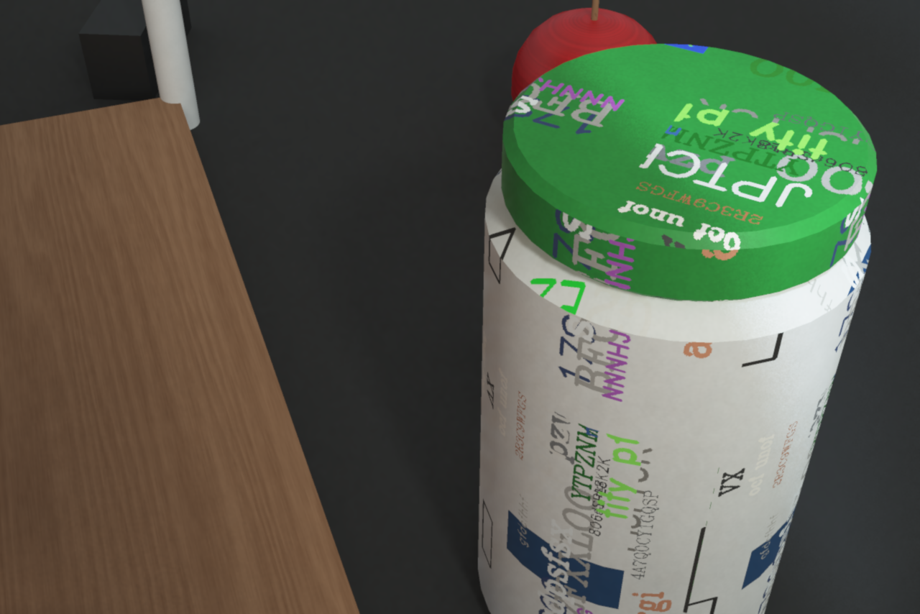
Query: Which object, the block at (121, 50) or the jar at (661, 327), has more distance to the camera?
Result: block
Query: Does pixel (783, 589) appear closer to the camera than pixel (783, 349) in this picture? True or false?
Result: False.
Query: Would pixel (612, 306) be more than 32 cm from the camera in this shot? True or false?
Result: False.
